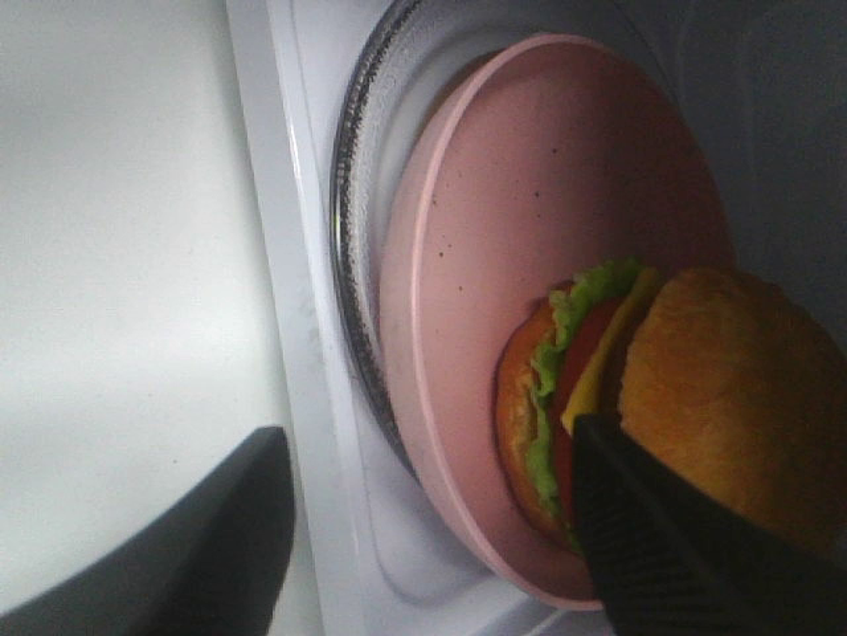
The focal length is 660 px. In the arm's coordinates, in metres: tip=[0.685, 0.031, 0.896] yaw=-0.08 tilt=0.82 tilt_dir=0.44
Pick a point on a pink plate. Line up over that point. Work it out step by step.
Pink plate: at (530, 239)
Spot straight below the gripper: (151, 419)
Error right in the picture ≈ 0.137 m
Error up in the picture ≈ 0.064 m
Picture right, in the arm's axes = (cos(yaw), sin(yaw)) = (cos(-0.08), sin(-0.08)) = (0.997, -0.080)
Picture up, in the arm's axes = (-sin(yaw), cos(yaw)) = (0.080, 0.997)
Move = error right * picture right + error up * picture up = 0.137 * (0.997, -0.080) + 0.064 * (0.080, 0.997) = (0.142, 0.053) m
Target = tip + move = (0.685, 0.031) + (0.142, 0.053) = (0.827, 0.084) m
Distance to move = sqrt(0.142^2 + 0.053^2) = 0.152 m
Already lined up (within 0.02 m)? 0.152 >= 0.02, so no
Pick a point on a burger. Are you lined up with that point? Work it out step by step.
Burger: at (662, 412)
Spot straight below the gripper: (151, 419)
Error right in the picture ≈ 0.107 m
Error up in the picture ≈ 0.005 m
Picture right, in the arm's axes = (cos(yaw), sin(yaw)) = (cos(-0.08), sin(-0.08)) = (0.997, -0.080)
Picture up, in the arm's axes = (-sin(yaw), cos(yaw)) = (0.080, 0.997)
Move = error right * picture right + error up * picture up = 0.107 * (0.997, -0.080) + 0.005 * (0.080, 0.997) = (0.107, -0.004) m
Target = tip + move = (0.685, 0.031) + (0.107, -0.004) = (0.792, 0.027) m
Distance to move = sqrt(0.107^2 + (-0.004)^2) = 0.107 m
Lined up (within 0.02 m)? 0.107 >= 0.02, so no
